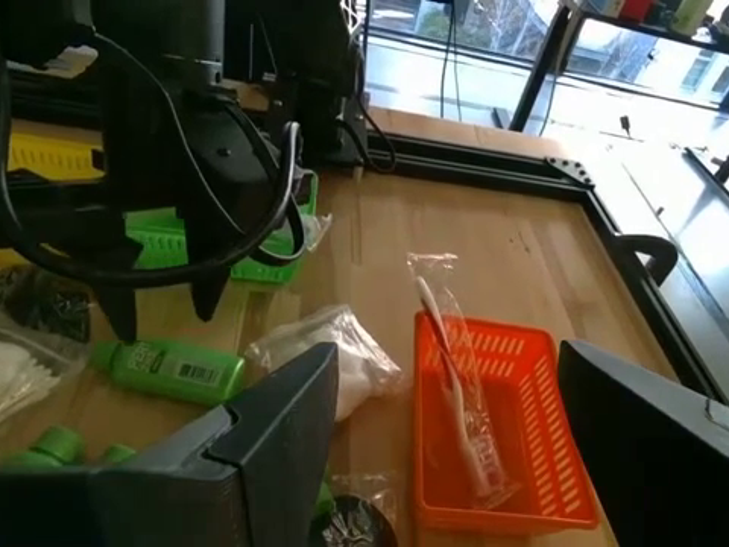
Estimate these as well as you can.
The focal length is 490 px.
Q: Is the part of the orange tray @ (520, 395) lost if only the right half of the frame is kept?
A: No.
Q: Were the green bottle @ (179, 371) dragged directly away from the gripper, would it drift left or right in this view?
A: Left.
